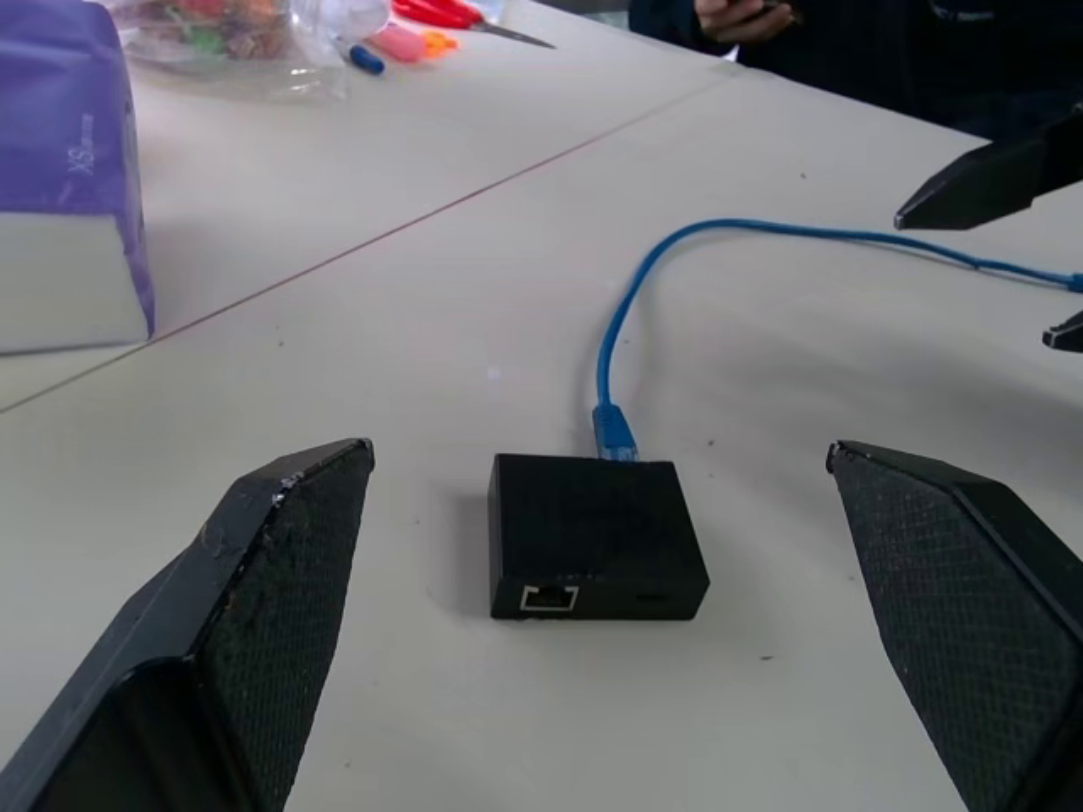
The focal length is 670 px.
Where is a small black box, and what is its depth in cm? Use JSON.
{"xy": [593, 537], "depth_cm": 16.7}
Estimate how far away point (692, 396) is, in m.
0.24
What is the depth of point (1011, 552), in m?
0.07
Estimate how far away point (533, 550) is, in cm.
16.1
